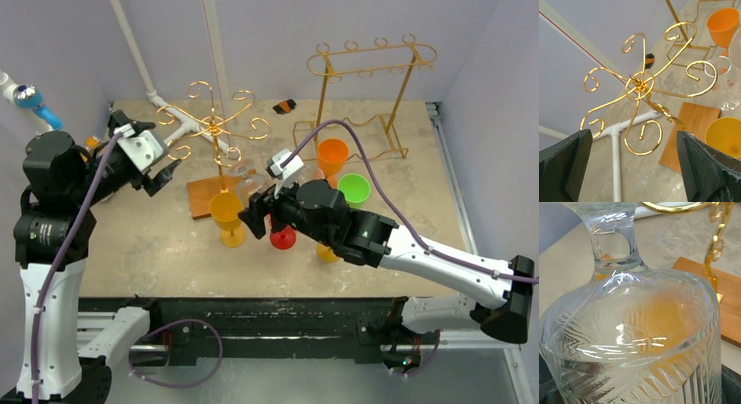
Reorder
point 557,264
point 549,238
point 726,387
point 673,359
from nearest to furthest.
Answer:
1. point 673,359
2. point 726,387
3. point 557,264
4. point 549,238

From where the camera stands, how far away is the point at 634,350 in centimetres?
7.2

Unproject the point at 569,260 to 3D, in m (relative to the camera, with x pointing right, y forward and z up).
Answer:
(-0.168, 0.613, 0.100)

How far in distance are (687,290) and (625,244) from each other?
0.082ft

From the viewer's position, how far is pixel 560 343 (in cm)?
8.0

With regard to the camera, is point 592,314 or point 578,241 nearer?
point 592,314

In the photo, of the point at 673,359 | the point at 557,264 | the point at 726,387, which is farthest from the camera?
the point at 557,264

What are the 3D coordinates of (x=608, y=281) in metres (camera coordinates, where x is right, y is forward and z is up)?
(-0.010, 0.084, 0.007)

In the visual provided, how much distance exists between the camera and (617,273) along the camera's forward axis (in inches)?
3.29

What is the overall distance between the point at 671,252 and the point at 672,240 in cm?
3.3

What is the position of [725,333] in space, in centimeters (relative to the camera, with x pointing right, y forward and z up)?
(14.6, 41.4, -5.1)

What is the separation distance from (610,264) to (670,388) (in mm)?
44

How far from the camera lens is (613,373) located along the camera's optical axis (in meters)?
0.072

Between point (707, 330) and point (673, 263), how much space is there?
46.9 cm

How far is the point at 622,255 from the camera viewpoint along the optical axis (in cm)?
8.2

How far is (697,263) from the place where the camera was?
497mm

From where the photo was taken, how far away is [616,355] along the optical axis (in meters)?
0.072

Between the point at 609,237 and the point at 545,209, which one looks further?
the point at 545,209

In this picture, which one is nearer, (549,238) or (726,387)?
(726,387)

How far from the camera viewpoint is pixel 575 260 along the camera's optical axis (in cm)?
60.9

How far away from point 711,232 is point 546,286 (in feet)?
1.293

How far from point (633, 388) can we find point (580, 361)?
0.058 feet

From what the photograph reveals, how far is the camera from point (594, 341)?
0.249ft
